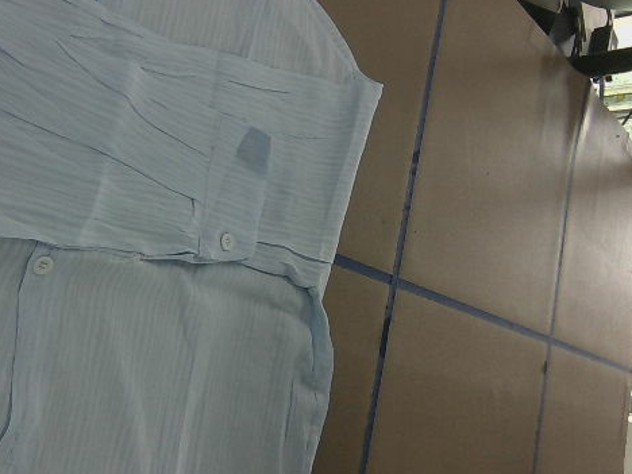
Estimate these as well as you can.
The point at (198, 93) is 0 inches above the work surface.
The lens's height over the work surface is 14 inches.
